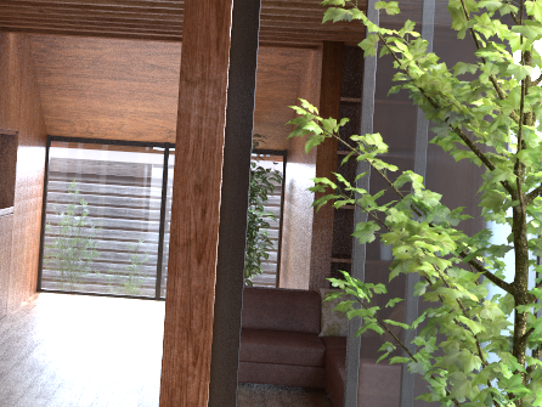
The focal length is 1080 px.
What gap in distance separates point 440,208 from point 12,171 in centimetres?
611

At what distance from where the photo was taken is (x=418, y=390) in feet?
14.5

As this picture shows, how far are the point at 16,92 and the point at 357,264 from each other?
201 inches

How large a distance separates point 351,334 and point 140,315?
5.45 metres

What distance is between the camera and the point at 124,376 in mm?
6955

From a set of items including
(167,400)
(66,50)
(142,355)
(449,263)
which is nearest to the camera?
(167,400)

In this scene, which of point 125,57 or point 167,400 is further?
point 125,57

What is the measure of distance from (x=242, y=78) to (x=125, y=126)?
324 inches

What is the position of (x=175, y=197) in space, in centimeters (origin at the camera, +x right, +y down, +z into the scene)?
(-20, -1, 222)

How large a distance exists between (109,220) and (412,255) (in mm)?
7896

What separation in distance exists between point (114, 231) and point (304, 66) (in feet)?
9.05

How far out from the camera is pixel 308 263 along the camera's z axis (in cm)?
787

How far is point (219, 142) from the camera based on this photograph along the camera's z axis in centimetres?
222

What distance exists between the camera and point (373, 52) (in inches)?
136

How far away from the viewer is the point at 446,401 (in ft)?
11.1

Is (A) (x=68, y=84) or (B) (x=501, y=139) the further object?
(A) (x=68, y=84)

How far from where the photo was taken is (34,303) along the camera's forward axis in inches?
386

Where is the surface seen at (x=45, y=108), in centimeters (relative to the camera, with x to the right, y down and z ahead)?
(-215, -90, 1012)

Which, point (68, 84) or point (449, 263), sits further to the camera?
point (68, 84)

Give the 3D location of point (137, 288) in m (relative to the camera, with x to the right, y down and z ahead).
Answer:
(-1.32, 0.84, 10.67)

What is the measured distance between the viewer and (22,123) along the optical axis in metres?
9.09

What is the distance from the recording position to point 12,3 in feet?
21.2

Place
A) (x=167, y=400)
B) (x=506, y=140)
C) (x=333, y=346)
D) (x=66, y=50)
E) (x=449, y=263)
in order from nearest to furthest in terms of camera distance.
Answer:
1. (x=167, y=400)
2. (x=449, y=263)
3. (x=506, y=140)
4. (x=333, y=346)
5. (x=66, y=50)
